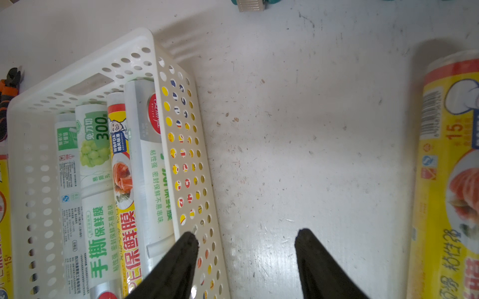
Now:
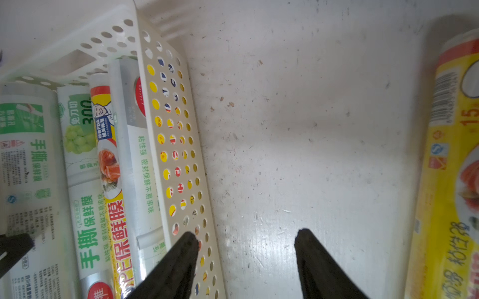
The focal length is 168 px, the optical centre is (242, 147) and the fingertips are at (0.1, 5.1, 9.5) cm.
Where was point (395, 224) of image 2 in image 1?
[394, 232]
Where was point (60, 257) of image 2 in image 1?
[72, 266]
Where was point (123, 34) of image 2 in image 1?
[140, 59]
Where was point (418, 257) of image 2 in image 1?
[416, 264]
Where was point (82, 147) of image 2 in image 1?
[95, 160]
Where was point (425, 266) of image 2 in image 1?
[423, 273]
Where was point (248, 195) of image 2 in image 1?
[253, 205]
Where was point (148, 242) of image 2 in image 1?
[157, 251]
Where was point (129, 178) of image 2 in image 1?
[140, 189]
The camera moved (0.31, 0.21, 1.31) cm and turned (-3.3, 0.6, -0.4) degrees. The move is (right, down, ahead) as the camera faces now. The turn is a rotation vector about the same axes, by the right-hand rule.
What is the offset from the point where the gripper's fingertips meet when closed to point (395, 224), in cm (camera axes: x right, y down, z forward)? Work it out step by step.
Match in image 1: (394, 232)
Lens distortion: small
With the camera's turn undone = (394, 232) rotated by (3.3, -0.6, 0.4) degrees = (386, 220)
Parallax in x = 386 - 395 = -9 px, too small to triangulate
Depth by eye ≈ 15.6 cm
Right of the camera ≈ 14.3 cm
Down from the camera ≈ 6.7 cm
Offset = (right, down, depth) - fingertips = (14.3, 6.7, 15.6) - (0.1, 5.1, 9.5) = (14.2, 1.6, 6.1) cm
Between the fingers? no
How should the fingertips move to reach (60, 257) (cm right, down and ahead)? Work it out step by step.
Match in image 1: (72, 266)
Lens distortion: small
With the camera's turn undone = (72, 266) rotated by (3.3, -0.6, 0.4) degrees = (74, 252)
Parallax in x = 74 - 60 = 14 px
Pixels from centre = 74 - 242 = -168 px
Depth = (focal length × move right - pixels from centre × move ahead) / parallax = (168 × 0.31 - (-168) × 1.31) / 14 = (52.08 - (-220.08)) / 14 = 272.16 / 14 = 19.4 cm
Right of the camera ≈ -21.0 cm
Down from the camera ≈ 11.9 cm
Offset = (right, down, depth) - fingertips = (-21.0, 11.9, 19.4) - (0.1, 5.1, 9.5) = (-21.1, 6.8, 9.9) cm
Between the fingers? no
